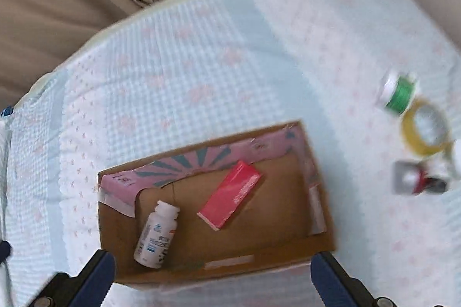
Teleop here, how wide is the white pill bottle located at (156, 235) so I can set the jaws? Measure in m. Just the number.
0.05

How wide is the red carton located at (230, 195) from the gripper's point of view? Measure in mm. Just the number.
43

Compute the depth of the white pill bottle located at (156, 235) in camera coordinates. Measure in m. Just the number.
0.36

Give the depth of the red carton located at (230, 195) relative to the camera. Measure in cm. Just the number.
34

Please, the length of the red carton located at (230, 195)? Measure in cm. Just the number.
11

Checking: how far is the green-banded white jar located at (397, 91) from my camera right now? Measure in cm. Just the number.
27

